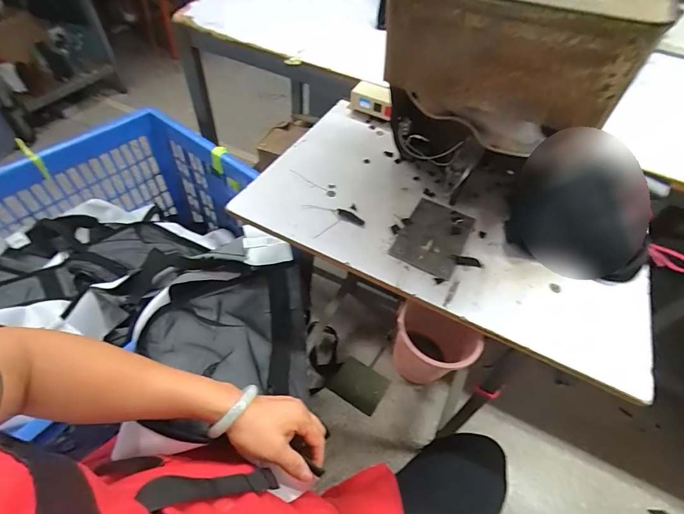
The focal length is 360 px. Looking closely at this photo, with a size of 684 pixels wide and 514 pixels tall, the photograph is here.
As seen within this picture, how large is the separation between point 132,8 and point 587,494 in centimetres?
304.6

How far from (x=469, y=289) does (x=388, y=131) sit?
35.7cm

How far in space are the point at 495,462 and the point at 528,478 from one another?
0.59m

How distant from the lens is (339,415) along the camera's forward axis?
103.5cm

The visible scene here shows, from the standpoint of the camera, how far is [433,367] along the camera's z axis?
3.111 ft

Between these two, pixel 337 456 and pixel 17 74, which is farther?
pixel 17 74

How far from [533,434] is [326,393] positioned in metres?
0.60

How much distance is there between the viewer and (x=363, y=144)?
668 millimetres

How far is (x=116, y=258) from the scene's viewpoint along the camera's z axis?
947 millimetres

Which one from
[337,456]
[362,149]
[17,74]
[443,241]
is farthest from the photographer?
[17,74]

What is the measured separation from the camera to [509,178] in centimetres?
64.9

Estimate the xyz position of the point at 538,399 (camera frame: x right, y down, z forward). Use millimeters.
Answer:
(622, 451, 1143)

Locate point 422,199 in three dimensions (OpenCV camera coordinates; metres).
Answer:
(0.130, -0.093, 0.588)

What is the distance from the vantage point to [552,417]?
113.5cm

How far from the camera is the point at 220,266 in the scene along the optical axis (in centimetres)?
69.5

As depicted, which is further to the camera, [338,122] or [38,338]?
[338,122]

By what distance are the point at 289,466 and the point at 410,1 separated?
1.547ft

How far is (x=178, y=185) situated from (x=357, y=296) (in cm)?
69.6

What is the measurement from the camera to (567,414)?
1.12 metres

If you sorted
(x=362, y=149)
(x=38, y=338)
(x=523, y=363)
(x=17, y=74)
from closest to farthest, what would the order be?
1. (x=38, y=338)
2. (x=362, y=149)
3. (x=523, y=363)
4. (x=17, y=74)

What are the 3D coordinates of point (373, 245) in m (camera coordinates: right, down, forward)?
(0.045, -0.016, 0.521)

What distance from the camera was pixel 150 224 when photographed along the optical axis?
106.9 centimetres
